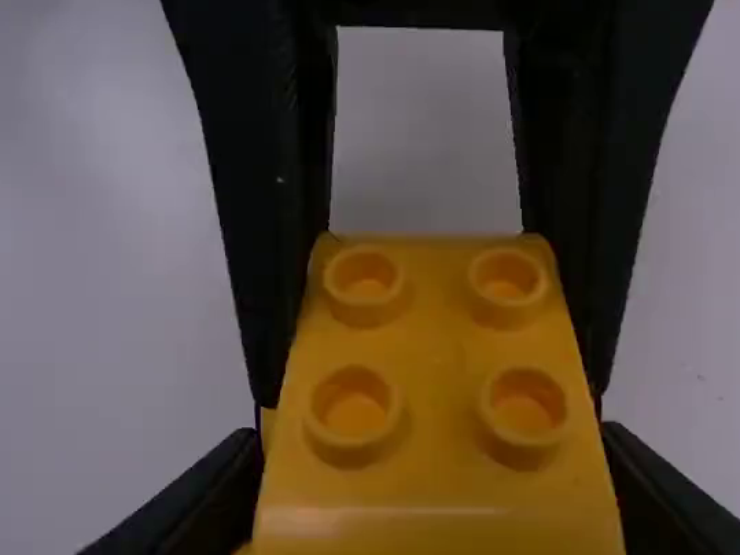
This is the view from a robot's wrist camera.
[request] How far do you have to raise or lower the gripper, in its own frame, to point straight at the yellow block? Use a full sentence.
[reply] The up/down move of the end effector in its own frame that lines it up with the yellow block is 2.9 centimeters up.
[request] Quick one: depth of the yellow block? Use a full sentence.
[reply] Measured from the camera, the yellow block is 5.7 centimeters away.
